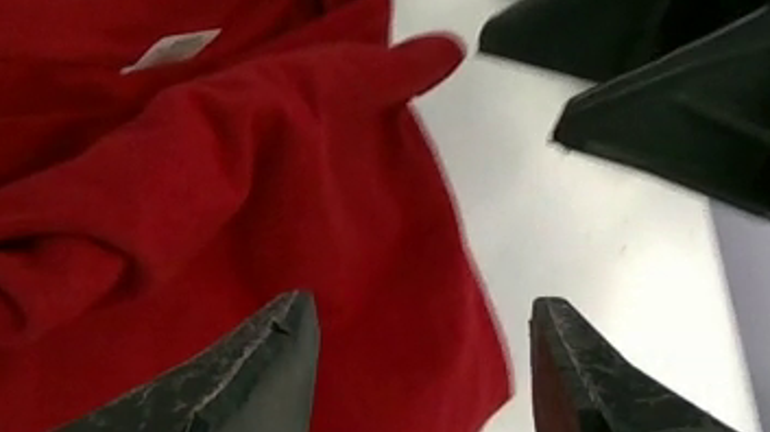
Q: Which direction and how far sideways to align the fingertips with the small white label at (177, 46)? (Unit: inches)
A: 3.4 in to the left to line up with the small white label at (177, 46).
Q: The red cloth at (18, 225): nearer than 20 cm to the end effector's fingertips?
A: yes
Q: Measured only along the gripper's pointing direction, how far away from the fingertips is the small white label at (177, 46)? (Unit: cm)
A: 14.0 cm.
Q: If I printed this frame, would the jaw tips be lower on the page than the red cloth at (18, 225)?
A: Yes.
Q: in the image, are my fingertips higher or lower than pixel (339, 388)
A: In the image, the fingertips appear higher than pixel (339, 388).
